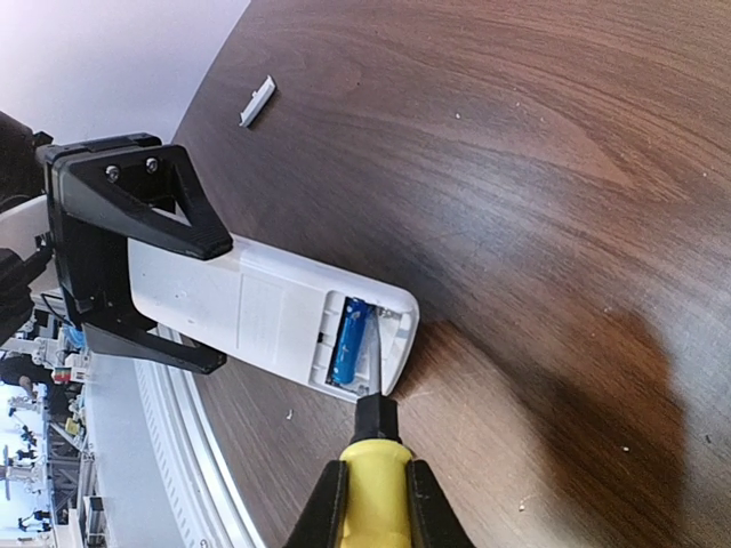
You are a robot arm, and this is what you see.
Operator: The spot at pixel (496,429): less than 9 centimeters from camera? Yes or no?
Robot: no
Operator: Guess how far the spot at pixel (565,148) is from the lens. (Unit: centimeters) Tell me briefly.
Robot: 13.3 centimeters from the camera.
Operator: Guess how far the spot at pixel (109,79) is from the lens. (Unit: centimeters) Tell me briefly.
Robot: 47.3 centimeters from the camera.
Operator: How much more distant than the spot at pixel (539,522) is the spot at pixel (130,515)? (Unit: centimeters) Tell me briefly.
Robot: 27.6 centimeters farther.
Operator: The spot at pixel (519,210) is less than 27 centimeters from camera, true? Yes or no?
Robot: yes
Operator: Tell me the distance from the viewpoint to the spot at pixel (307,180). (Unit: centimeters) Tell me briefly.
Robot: Maybe 24.4 centimeters.
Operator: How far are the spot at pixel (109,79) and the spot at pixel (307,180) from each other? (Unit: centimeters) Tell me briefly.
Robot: roughly 51.3 centimeters
